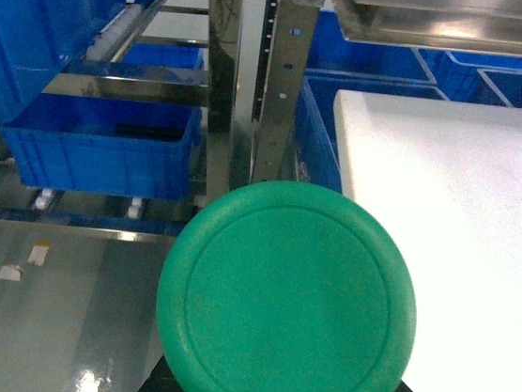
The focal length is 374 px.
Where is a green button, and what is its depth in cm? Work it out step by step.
Pixel: (285, 309)
Endpoints: (157, 312), (415, 312)
Apparent span = 415 - 157 = 258 px
Actual span: about 4.5 cm
Distance = focal length * actual span / apparent span = 374 * 4.5 / 258 = 6.5 cm
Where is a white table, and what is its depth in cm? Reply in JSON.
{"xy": [447, 250], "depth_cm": 33.1}
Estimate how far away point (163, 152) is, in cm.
80.9
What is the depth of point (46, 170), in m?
0.871
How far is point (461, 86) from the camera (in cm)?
105.6
